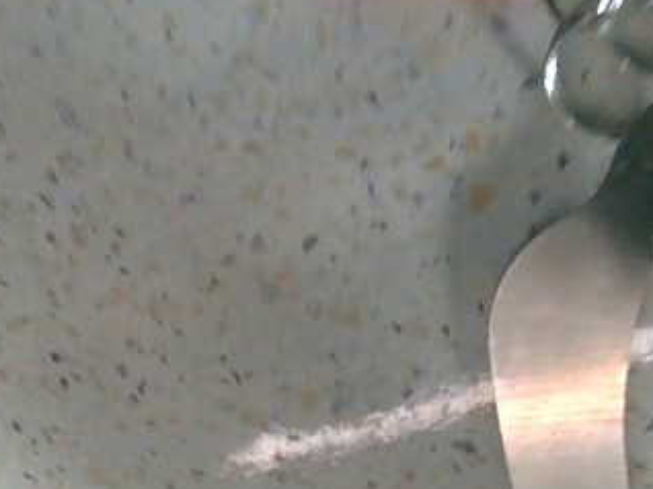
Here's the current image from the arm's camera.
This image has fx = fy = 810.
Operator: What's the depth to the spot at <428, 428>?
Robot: The camera is 14.0 cm from the spot at <428, 428>.
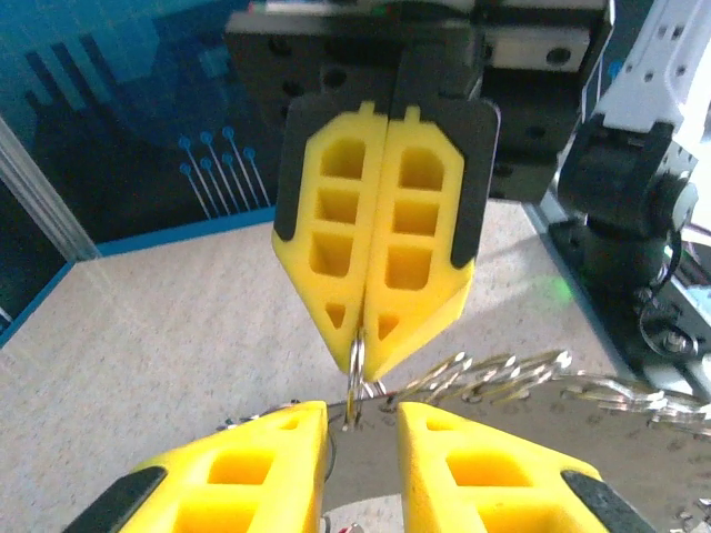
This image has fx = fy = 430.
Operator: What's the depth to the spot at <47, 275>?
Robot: The camera is 71.7 cm from the spot at <47, 275>.
